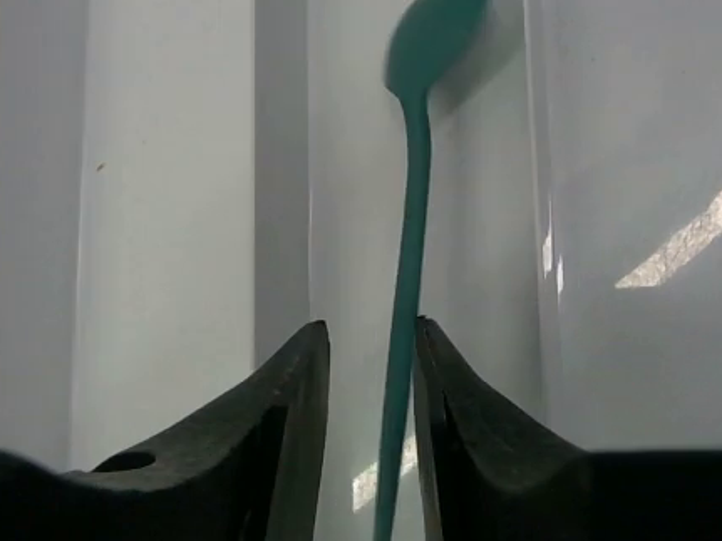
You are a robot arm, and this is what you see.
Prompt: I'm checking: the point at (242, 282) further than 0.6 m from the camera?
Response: no

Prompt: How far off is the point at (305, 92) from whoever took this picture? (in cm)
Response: ~22.5 cm

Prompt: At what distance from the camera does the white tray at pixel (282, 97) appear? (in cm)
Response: ~21.3 cm

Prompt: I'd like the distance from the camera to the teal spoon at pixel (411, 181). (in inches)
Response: ~7.9 in

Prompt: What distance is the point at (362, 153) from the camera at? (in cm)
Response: ~21.7 cm

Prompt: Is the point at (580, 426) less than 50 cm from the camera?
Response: yes

